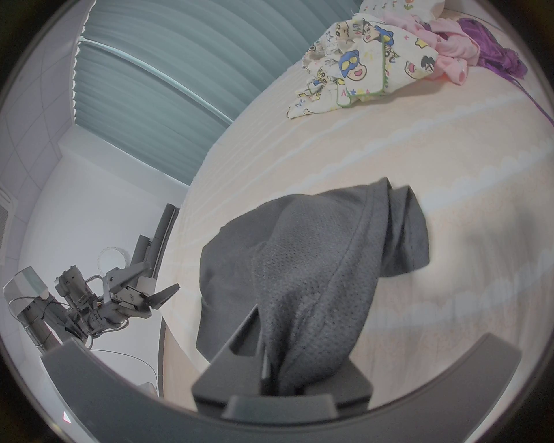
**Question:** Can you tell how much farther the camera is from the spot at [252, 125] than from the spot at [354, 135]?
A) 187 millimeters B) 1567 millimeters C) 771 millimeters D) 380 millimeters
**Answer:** D

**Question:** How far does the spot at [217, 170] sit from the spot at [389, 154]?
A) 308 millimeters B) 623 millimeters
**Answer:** B

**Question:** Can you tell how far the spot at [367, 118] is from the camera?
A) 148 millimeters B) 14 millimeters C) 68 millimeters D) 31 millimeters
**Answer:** A

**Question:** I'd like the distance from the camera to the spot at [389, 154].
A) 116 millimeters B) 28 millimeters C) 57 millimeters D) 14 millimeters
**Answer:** A

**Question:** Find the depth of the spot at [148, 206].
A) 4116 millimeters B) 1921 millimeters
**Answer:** B

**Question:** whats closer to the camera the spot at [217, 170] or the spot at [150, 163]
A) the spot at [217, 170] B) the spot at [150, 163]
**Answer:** A

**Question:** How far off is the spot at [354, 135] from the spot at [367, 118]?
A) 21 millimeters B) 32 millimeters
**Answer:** B

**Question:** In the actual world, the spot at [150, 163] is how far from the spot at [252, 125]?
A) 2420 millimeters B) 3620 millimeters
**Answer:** A

